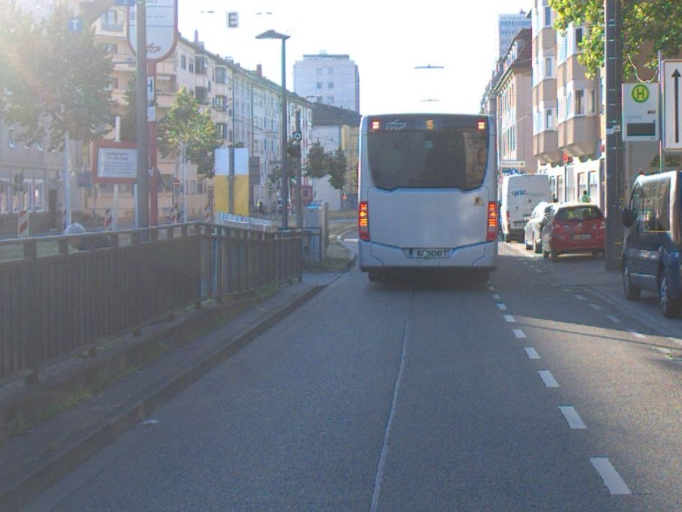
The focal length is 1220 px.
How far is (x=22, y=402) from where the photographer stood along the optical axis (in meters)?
7.79

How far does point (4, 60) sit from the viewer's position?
3549 centimetres

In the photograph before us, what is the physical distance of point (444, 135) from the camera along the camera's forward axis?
21450 millimetres

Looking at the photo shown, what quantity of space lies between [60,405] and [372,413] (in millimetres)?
2203

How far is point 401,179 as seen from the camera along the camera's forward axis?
21.6 metres

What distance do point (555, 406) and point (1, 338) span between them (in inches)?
163

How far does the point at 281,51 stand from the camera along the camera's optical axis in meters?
23.2

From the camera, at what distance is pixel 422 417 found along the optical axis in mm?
8969

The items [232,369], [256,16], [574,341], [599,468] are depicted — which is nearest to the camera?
[599,468]

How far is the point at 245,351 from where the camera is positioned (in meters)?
13.1

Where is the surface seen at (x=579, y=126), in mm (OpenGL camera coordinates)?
(11064, 5760, -55987)

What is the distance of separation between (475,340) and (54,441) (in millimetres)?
7338

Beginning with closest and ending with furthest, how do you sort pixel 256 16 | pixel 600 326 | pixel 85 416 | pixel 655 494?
pixel 655 494, pixel 85 416, pixel 600 326, pixel 256 16

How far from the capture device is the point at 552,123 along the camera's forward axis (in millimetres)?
68058

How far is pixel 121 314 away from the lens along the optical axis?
10653 millimetres

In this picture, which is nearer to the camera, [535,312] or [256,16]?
[535,312]

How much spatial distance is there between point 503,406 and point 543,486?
2820 mm

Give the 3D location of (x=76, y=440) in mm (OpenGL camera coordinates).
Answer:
(-1594, -1063, -7681)

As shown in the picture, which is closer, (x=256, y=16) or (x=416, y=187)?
(x=416, y=187)

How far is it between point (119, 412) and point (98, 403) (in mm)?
410

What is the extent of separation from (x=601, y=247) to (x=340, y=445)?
985 inches

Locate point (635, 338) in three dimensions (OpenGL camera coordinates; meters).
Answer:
(3.42, -0.92, -14.03)
